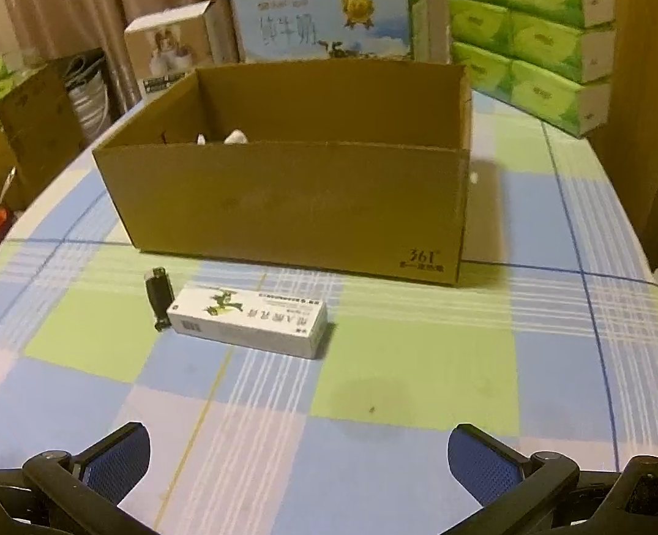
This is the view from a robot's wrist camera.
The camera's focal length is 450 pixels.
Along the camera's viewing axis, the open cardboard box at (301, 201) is 367mm out.
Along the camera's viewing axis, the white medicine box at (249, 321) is 345mm out.
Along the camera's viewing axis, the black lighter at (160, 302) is 398mm out.
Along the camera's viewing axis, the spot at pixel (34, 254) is 499mm out.
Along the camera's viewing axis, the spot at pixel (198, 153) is 357mm out.
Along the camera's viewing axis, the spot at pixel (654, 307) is 347mm out.
